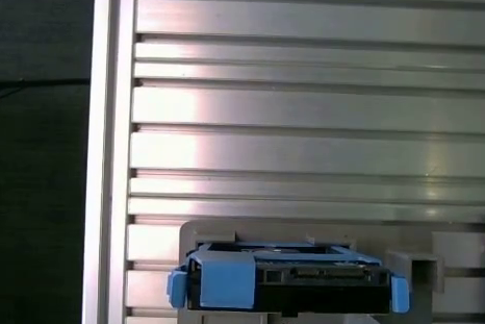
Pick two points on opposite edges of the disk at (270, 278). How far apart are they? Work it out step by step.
Actual size ≈ 11.3 cm
Edge pixels: (169, 276), (407, 283)
Size in pixels = √((407 − 169)² + (283 − 276)²) = 238 px
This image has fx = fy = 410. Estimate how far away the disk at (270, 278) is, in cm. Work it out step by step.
Distance = focal length × actual size ÷ size in pixels = 410 × 11.3 ÷ 238 = 19.5 cm
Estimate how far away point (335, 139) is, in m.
0.358
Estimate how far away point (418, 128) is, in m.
0.360
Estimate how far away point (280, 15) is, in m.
0.360
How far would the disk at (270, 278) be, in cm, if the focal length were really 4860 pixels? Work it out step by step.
Distance = focal length × actual size ÷ size in pixels = 4860 × 11.3 ÷ 238 = 230.7 cm
